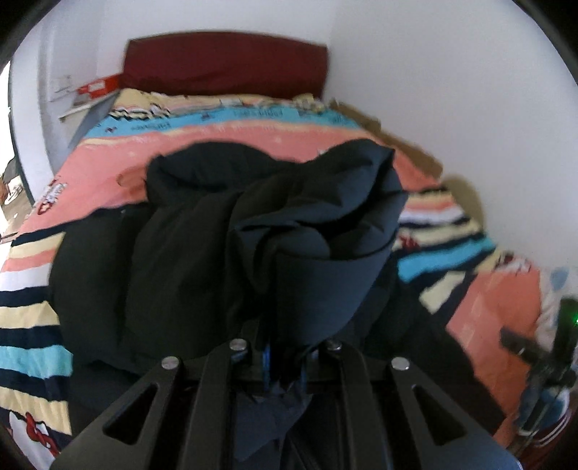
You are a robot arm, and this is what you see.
Operator: Give the pixel coordinates of a red headboard. Don't guess: give missing if it isn't shown.
Robot: (224, 65)
